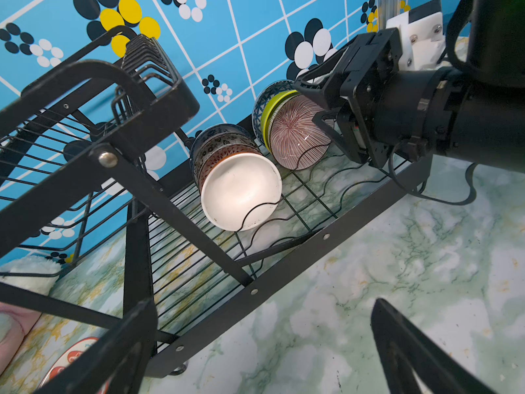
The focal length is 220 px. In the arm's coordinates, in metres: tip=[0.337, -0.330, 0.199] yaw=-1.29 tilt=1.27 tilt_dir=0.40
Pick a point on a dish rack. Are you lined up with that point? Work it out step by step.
Dish rack: pixel (208, 273)
Where the gripper would land if lowered straight down: (328, 370)
Gap right in the picture ≈ -0.157 m
Gap up in the picture ≈ 0.118 m
Picture right, in the arm's axes = (cos(yaw), sin(yaw)) = (cos(-1.29), sin(-1.29)) = (0.277, -0.961)
Picture up, in the arm's axes = (-sin(yaw), cos(yaw)) = (0.961, 0.277)
Move = gap right · picture right + gap up · picture up = -0.157 · (0.277, -0.961) + 0.118 · (0.961, 0.277) = (0.070, 0.184) m
Target = tip + move = (0.337, -0.330) + (0.070, 0.184) = (0.407, -0.146) m
Length of the move = √(0.070² + 0.184²) = 0.197 m
Lined up (within 0.02 m)? 0.197 ≥ 0.02, so no
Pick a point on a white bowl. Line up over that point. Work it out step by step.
White bowl: pixel (243, 182)
Where the gripper would land if lowered straight down: (328, 370)
Gap right in the picture ≈ -0.077 m
Gap up in the picture ≈ 0.220 m
Picture right, in the arm's axes = (cos(yaw), sin(yaw)) = (cos(-1.29), sin(-1.29)) = (0.277, -0.961)
Picture up, in the arm's axes = (-sin(yaw), cos(yaw)) = (0.961, 0.277)
Move = gap right · picture right + gap up · picture up = -0.077 · (0.277, -0.961) + 0.220 · (0.961, 0.277) = (0.190, 0.135) m
Target = tip + move = (0.337, -0.330) + (0.190, 0.135) = (0.527, -0.195) m
Length of the move = √(0.190² + 0.135²) = 0.233 m
Lined up already (within 0.02 m)? 0.233 ≥ 0.02, so no
